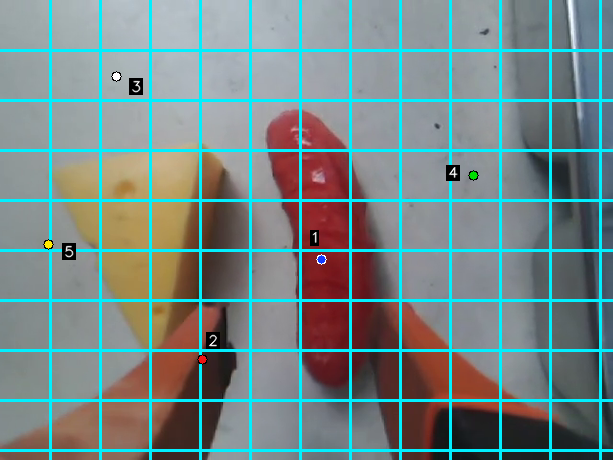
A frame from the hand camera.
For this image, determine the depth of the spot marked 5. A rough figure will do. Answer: Depth: 19 cm.
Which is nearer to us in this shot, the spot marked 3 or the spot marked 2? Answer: The spot marked 2.
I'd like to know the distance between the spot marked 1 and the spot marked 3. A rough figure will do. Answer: The distance is about 12 cm.
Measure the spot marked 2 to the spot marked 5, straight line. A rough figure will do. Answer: ~13 cm
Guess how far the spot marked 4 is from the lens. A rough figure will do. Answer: Estimated at 18 cm.
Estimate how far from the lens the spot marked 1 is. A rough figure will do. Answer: I'd say 15 cm.
